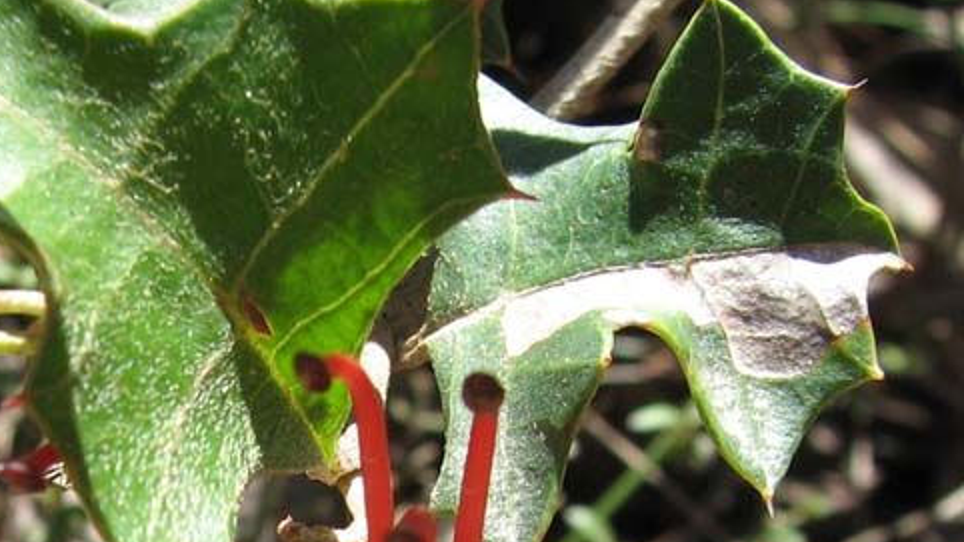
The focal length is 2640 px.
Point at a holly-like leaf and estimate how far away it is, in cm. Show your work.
Location: (663, 265)
Edges: (439, 485), (847, 93)
Span in pixels = √((847 − 439)² + (485 − 93)²) = 566 px
Real span ≈ 3.4 cm
Distance from the camera = focal length × real span / span in pixels = 2640 × 3.4 / 566 = 15.9 cm
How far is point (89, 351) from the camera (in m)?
0.140
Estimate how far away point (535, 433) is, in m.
0.155
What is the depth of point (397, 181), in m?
0.142
